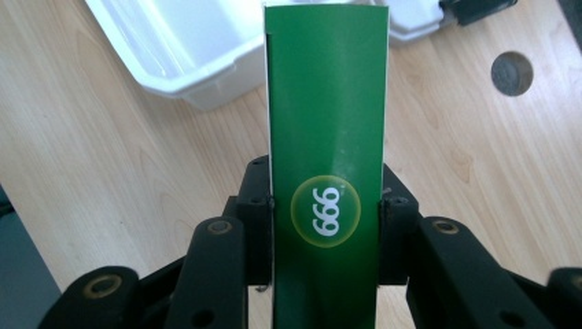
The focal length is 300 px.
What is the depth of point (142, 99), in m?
0.288
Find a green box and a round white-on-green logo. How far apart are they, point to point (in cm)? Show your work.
Green box: pixel (326, 37), depth: about 7.1 cm
Round white-on-green logo: pixel (326, 209), depth: about 7.7 cm
Gap in the image plane: about 4.2 cm
Depth gap = 7.7 - 7.1 = 0.6 cm
Total distance = sqrt(gap in the image plane^2 + depth gap^2) = sqrt(4.2^2 + 0.6^2) = 4.2 cm
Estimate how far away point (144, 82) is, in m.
0.175
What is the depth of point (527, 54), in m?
0.324
